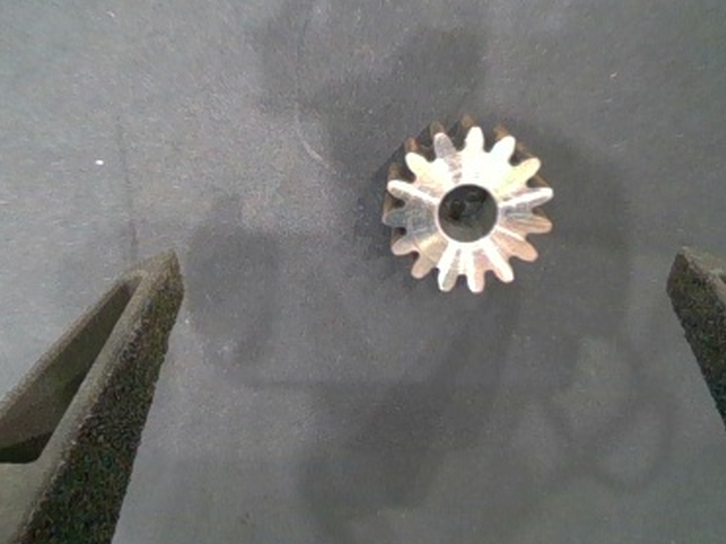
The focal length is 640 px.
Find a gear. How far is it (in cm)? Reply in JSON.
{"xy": [464, 216], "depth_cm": 16.9}
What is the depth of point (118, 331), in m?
0.100
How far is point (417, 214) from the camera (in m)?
0.160
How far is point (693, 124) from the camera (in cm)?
17.2
